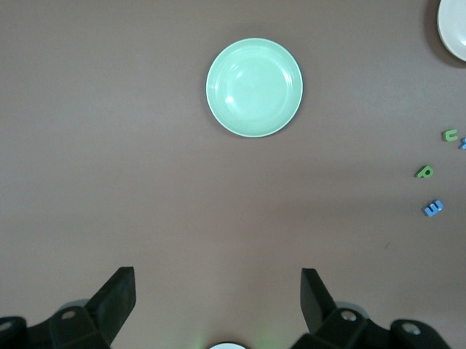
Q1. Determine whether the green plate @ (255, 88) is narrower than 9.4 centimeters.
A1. No.

